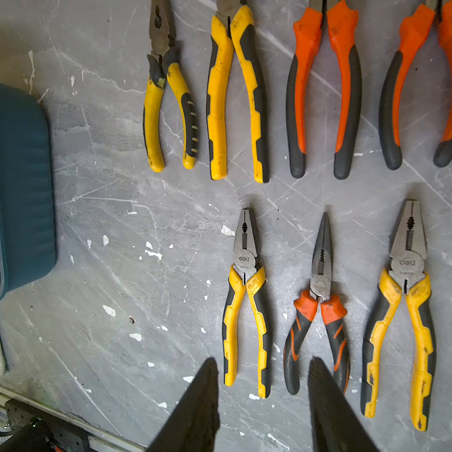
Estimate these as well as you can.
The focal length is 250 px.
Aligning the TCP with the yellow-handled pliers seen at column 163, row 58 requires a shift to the left.
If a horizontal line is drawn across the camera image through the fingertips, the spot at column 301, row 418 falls below it.
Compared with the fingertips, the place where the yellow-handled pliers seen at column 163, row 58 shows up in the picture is higher.
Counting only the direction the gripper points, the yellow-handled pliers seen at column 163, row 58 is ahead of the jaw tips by 0.201 m.
